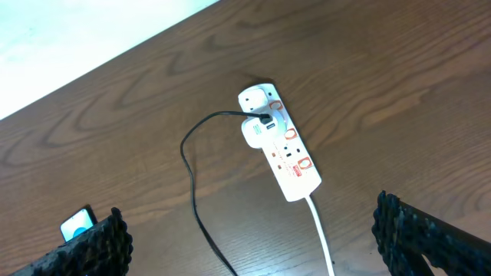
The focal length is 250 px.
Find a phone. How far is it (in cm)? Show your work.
Position in the image: (82, 221)
Edges: (61, 233), (93, 213)
Apparent span = sqrt((93 - 61)^2 + (233 - 213)^2) = 38 px
Physical span: about 7.9 cm
Distance from the camera = focal length * physical span / apparent span = 250 * 7.9 / 38 = 52.0 cm
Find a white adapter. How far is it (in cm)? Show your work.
Position in the image: (271, 135)
Edges: (247, 88), (304, 198)
Apparent span = sqrt((304 - 247)^2 + (198 - 88)^2) = 124 px
Physical span: about 20.8 cm
Distance from the camera = focal length * physical span / apparent span = 250 * 20.8 / 124 = 41.9 cm
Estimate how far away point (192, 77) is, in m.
0.49
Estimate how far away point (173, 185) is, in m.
0.47
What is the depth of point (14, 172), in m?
0.55
